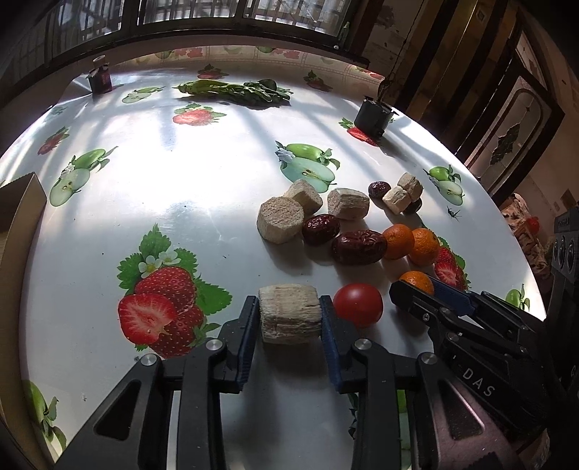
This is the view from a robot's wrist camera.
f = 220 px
Confirm or deny: the beige sugarcane chunk @ (290,309) is wider than 0.05 m.
Answer:
no
i need the depth for the beige sugarcane chunk @ (290,309)
Answer in meters.
Answer:
0.102 m
